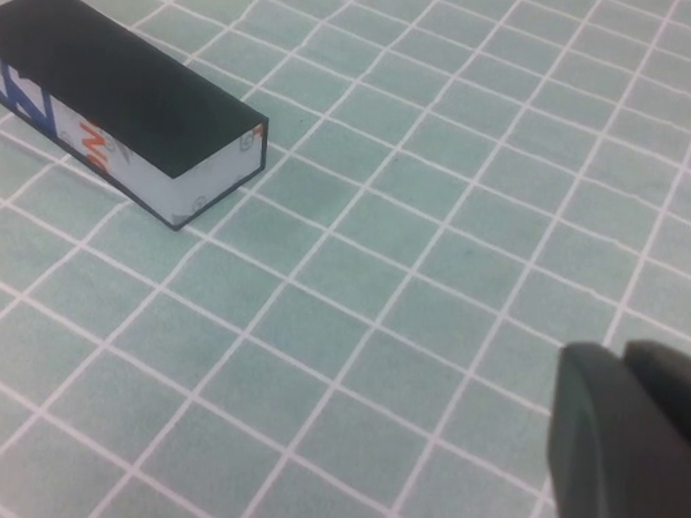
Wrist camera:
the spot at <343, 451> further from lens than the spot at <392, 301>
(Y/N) N.
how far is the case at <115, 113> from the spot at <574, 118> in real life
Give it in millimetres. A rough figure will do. Around 280 millimetres, point to point.
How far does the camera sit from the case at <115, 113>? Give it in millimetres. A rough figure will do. Approximately 414 millimetres.
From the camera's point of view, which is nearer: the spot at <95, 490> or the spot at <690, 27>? It looks like the spot at <95, 490> is nearer.
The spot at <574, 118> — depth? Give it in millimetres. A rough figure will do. 519 millimetres.
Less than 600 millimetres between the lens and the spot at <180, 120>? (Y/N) Y.
